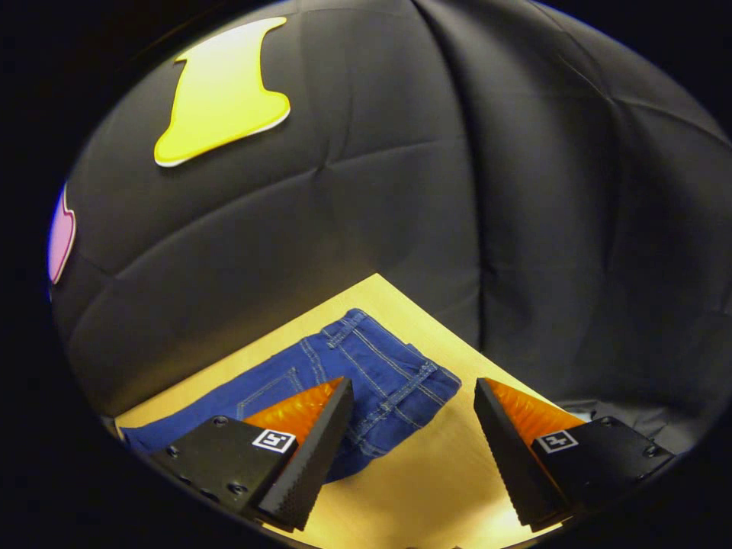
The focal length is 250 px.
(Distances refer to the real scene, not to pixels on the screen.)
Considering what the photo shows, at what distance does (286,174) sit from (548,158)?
0.409 m

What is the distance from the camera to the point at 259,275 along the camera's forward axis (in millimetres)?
325

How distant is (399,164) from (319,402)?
383mm

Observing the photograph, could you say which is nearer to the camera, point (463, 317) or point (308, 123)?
point (308, 123)

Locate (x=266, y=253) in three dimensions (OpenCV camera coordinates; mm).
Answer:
(-139, -33, 317)

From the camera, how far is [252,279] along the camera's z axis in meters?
0.320

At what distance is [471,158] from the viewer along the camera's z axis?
0.388 metres

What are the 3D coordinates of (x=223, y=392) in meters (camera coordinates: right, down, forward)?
(-0.197, 0.169, 0.246)

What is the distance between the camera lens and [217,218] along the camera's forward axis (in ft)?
0.831

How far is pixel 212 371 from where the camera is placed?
1.139 feet

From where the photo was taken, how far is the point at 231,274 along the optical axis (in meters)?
0.298

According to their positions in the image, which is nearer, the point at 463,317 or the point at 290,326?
the point at 290,326

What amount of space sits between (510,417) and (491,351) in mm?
573

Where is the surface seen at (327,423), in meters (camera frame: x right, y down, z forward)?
(-0.021, 0.078, 0.093)

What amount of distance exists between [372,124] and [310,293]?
316mm

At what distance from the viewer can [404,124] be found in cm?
32.6

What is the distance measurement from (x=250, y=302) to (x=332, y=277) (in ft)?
0.471

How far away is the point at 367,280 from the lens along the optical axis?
0.453 meters

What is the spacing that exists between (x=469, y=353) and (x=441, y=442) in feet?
0.479

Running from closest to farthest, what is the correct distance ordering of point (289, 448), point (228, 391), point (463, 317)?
point (289, 448), point (228, 391), point (463, 317)

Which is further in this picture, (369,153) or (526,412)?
(369,153)

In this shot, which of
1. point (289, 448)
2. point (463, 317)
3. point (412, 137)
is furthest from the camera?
point (463, 317)

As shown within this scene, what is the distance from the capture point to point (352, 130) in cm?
29.2
